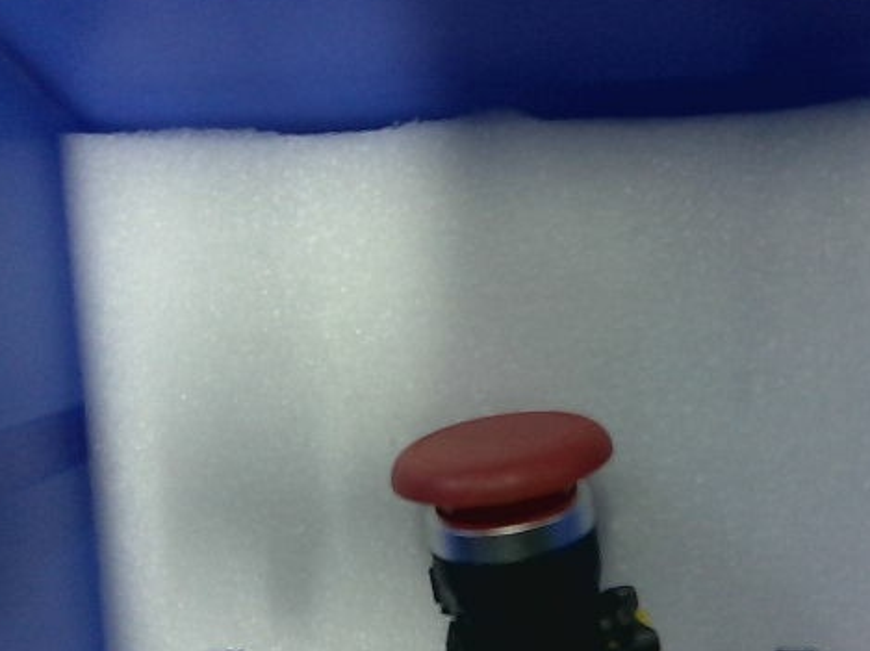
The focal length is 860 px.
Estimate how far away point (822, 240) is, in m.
0.166
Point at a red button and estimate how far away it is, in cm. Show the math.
Pixel: (509, 468)
Edges: (394, 487), (610, 451)
Apparent span = sqrt((610 - 394)**2 + (487 - 451)**2) = 219 px
True span ~ 3.7 cm
Distance from the camera = focal length * true span / apparent span = 860 * 3.7 / 219 = 14.5 cm
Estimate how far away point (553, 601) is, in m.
0.145
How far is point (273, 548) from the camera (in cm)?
17.5
